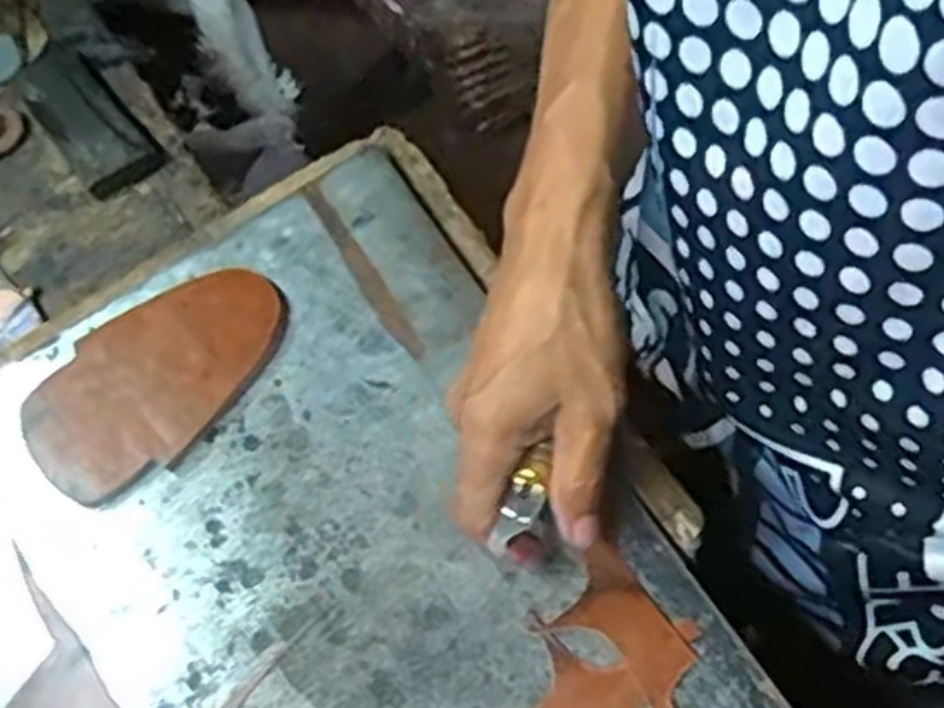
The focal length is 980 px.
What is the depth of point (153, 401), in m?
0.53
